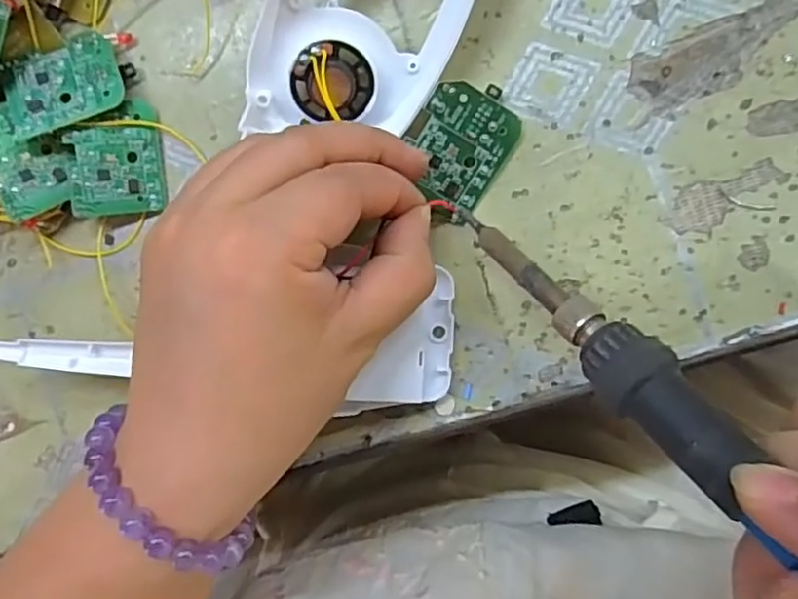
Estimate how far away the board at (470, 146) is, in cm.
22.6
